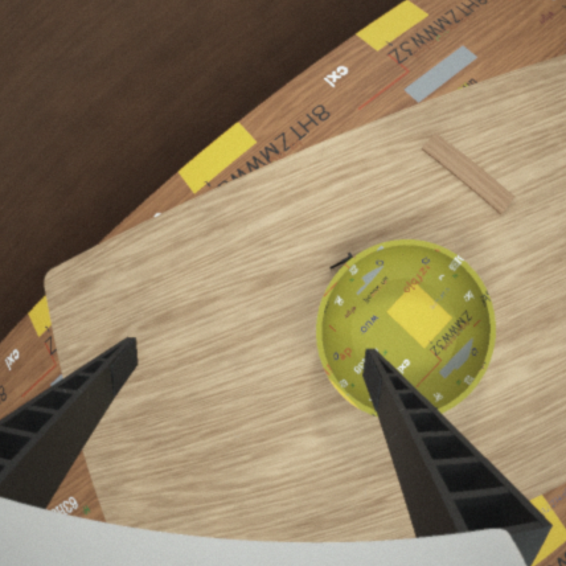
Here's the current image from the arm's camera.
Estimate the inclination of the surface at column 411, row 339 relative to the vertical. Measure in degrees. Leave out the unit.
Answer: 90
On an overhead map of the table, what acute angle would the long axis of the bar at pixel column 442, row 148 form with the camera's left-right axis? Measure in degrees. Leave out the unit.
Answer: 45
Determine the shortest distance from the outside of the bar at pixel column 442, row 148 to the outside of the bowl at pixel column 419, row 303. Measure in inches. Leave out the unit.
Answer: 2.5
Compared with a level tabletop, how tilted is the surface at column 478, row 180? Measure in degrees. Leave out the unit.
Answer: 1
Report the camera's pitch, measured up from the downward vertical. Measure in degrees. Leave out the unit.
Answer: 16
